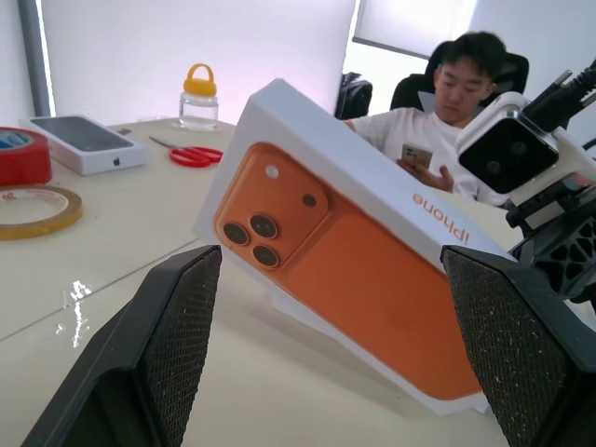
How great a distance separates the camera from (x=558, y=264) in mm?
166

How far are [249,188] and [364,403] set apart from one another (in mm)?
155

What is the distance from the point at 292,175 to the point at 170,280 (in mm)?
101

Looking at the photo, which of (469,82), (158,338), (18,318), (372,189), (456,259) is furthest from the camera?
(469,82)

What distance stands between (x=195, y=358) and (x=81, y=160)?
464mm

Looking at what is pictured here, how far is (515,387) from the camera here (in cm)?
7.0

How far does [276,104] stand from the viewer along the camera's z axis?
16.1cm

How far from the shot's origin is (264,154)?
6.54 inches

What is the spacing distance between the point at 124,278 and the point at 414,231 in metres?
0.244

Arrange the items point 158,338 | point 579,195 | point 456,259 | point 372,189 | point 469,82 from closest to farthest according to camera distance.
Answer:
point 158,338 → point 456,259 → point 372,189 → point 579,195 → point 469,82

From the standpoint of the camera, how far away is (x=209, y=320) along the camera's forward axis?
0.093 m

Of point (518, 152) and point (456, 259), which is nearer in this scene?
point (456, 259)

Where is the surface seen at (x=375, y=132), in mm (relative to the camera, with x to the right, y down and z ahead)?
(255, -307, 1198)

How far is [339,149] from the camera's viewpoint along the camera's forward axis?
0.536 feet

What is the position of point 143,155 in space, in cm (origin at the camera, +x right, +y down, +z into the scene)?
(-22.3, -10.3, 52.7)

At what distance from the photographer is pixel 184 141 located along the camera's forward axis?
0.678 meters

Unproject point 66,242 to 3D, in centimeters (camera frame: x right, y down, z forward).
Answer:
(-21.2, 1.5, 33.3)

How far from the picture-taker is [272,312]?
29.3cm

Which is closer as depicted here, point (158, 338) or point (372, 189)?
point (158, 338)

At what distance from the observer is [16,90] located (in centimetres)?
74.8

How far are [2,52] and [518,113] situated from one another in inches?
35.86

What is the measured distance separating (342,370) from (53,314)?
207mm

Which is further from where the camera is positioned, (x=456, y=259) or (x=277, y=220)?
(x=277, y=220)
